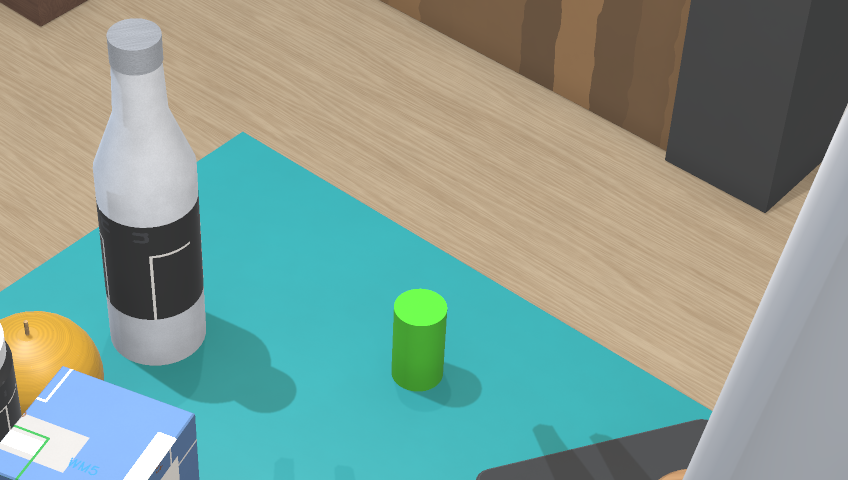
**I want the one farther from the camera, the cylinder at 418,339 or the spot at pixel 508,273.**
The farther one is the spot at pixel 508,273.

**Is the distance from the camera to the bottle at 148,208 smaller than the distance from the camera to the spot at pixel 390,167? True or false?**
true

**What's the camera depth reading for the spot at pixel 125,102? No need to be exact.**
The camera is 1032 millimetres from the spot at pixel 125,102.

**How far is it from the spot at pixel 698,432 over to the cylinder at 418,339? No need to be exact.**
Estimated: 178 millimetres.

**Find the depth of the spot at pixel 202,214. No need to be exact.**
About 1257 millimetres from the camera.

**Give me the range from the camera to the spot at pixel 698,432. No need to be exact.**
The camera is 1117 millimetres from the spot at pixel 698,432.

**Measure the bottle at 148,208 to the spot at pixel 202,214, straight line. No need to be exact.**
193 millimetres or so.

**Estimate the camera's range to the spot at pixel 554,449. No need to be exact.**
That's 1113 millimetres.

